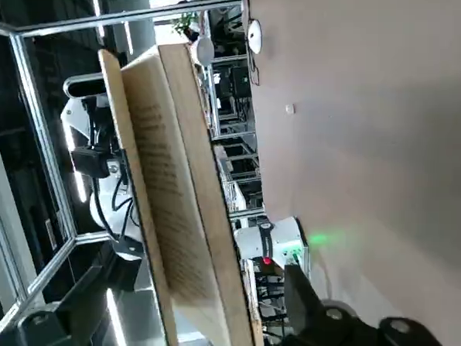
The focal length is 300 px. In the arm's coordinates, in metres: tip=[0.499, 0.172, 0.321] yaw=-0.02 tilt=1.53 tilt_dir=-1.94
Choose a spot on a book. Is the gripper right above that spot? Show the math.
Book: at (154, 94)
Where the gripper would land: (198, 266)
Error right in the picture ≈ -0.087 m
Error up in the picture ≈ 0.028 m
Picture right, in the arm's axes = (cos(yaw), sin(yaw)) = (cos(-0.02), sin(-0.02)) = (1.000, -0.020)
Picture up, in the arm's axes = (-sin(yaw), cos(yaw)) = (0.020, 1.000)
Move = error right · picture right + error up · picture up = -0.087 · (1.000, -0.020) + 0.028 · (0.020, 1.000) = (-0.086, 0.030) m
Goal = tip + move = (0.499, 0.172) + (-0.086, 0.030) = (0.413, 0.202) m
Distance to move = √((-0.086)² + 0.030²) = 0.091 m
Lined up (within 0.02 m)? 0.091 ≥ 0.02, so no
